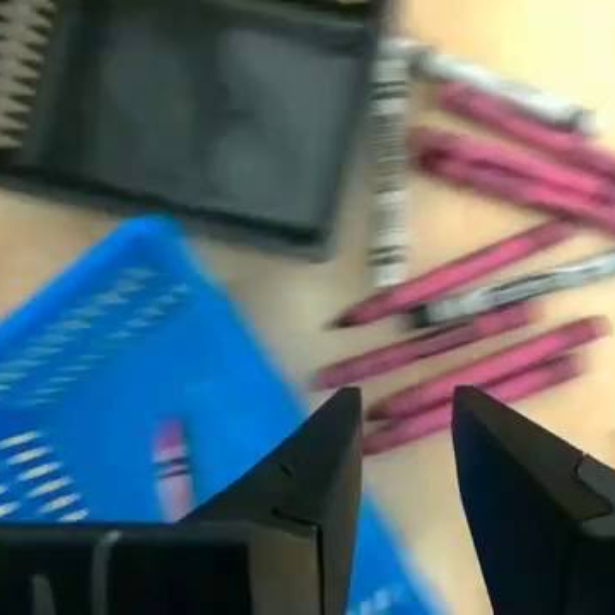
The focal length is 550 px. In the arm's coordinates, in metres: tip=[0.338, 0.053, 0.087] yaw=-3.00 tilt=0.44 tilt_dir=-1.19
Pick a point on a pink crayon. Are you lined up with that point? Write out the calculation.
Pink crayon: pixel (463, 101)
Spot straight below the gripper: (421, 381)
Gap right in the picture ≈ 0.016 m
Gap up in the picture ≈ 0.102 m
Picture right, in the arm's axes = (cos(yaw), sin(yaw)) = (cos(-3.00), sin(-3.00)) = (-0.990, -0.141)
Picture up, in the arm's axes = (-sin(yaw), cos(yaw)) = (0.141, -0.990)
Move = gap right × picture right + gap up × picture up = 0.016 × (-0.990, -0.141) + 0.102 × (0.141, -0.990) = (-0.001, -0.103) m
Target = tip + move = (0.338, 0.053) + (-0.001, -0.103) = (0.337, -0.050) m
Distance to move = √((-0.001)² + (-0.103)²) = 0.103 m
Lined up (within 0.02 m)? 0.103 ≥ 0.02, so no
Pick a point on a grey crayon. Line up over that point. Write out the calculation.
Grey crayon: pixel (612, 263)
Spot straight below the gripper: (421, 381)
Gap right in the picture ≈ 0.067 m
Gap up in the picture ≈ 0.042 m
Picture right, in the arm's axes = (cos(yaw), sin(yaw)) = (cos(-3.00), sin(-3.00)) = (-0.990, -0.141)
Picture up, in the arm's axes = (-sin(yaw), cos(yaw)) = (0.141, -0.990)
Move = gap right × picture right + gap up × picture up = 0.067 × (-0.990, -0.141) + 0.042 × (0.141, -0.990) = (-0.060, -0.051) m
Target = tip + move = (0.338, 0.053) + (-0.060, -0.051) = (0.278, 0.002) m
Distance to move = √((-0.060)² + (-0.051)²) = 0.079 m
Lined up already (within 0.02 m)? 0.079 ≥ 0.02, so no
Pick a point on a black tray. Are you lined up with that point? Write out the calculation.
Black tray: pixel (176, 108)
Spot straight below the gripper: (421, 381)
Gap right in the picture ≈ -0.094 m
Gap up in the picture ≈ 0.105 m
Picture right, in the arm's axes = (cos(yaw), sin(yaw)) = (cos(-3.00), sin(-3.00)) = (-0.990, -0.141)
Picture up, in the arm's axes = (-sin(yaw), cos(yaw)) = (0.141, -0.990)
Move = gap right × picture right + gap up × picture up = -0.094 × (-0.990, -0.141) + 0.105 × (0.141, -0.990) = (0.108, -0.091) m
Target = tip + move = (0.338, 0.053) + (0.108, -0.091) = (0.446, -0.038) m
Distance to move = √(0.108² + (-0.091)²) = 0.141 m
Lined up (within 0.02 m)? 0.141 ≥ 0.02, so no
